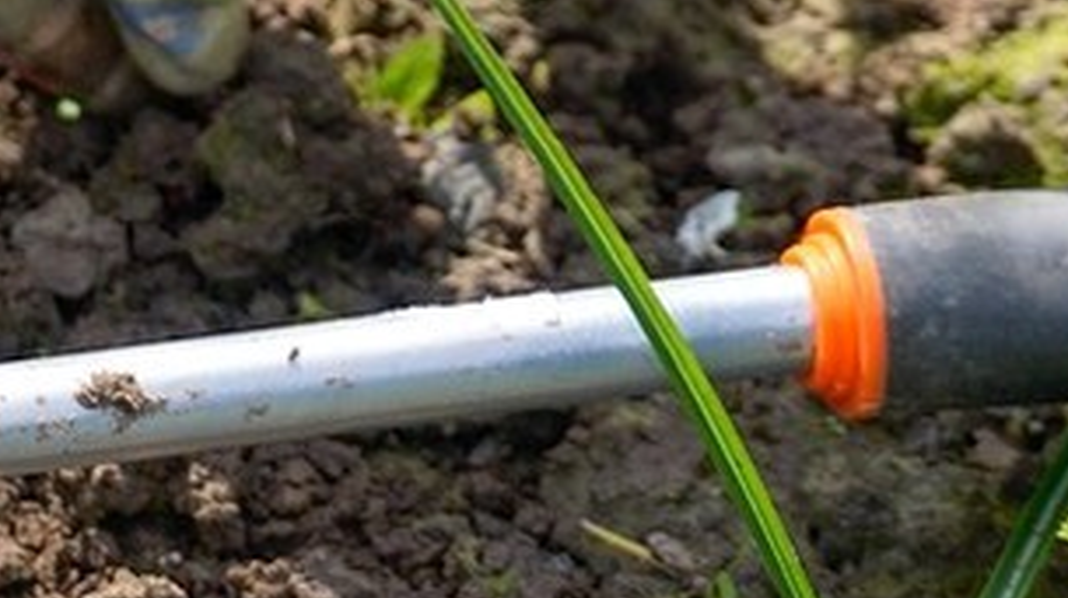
Along its longest axis, the orange ring on handle measures 1.2 inches.
The Euclidean distance from the orange ring on handle at (845,312) to the aluminum handle shaft at (71,414) measures 4.3 inches.
